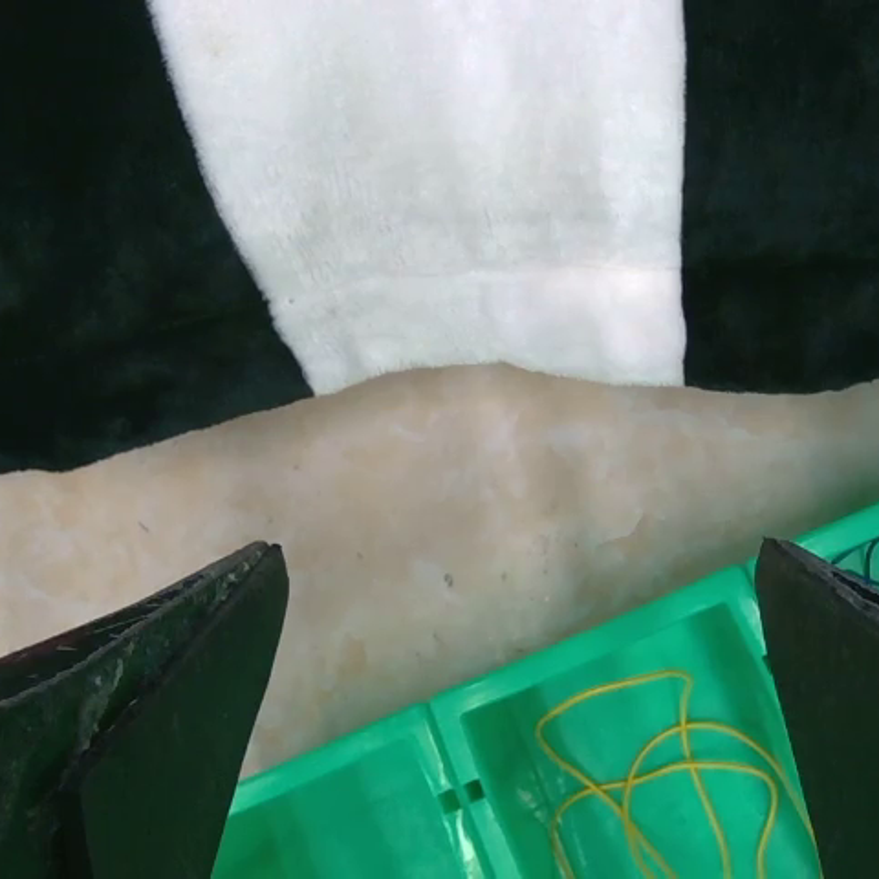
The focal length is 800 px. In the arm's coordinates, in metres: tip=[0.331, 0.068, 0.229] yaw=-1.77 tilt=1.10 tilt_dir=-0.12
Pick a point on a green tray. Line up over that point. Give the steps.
Green tray: at (462, 823)
Where the gripper would land: (601, 598)
Gap right in the picture ≈ -0.043 m
Gap up in the picture ≈ -0.078 m
Picture right, in the arm's axes = (cos(yaw), sin(yaw)) = (cos(-1.77), sin(-1.77)) = (-0.198, -0.980)
Picture up, in the arm's axes = (-sin(yaw), cos(yaw)) = (0.980, -0.198)
Move = gap right * picture right + gap up * picture up = -0.043 * (-0.198, -0.980) + (-0.078) * (0.980, -0.198) = (-0.068, 0.058) m
Goal = tip + move = (0.331, 0.068) + (-0.068, 0.058) = (0.263, 0.126) m
Length of the move = sqrt((-0.068)^2 + 0.058^2) = 0.089 m
Already lined up (within 0.02 m)? 0.089 >= 0.02, so no
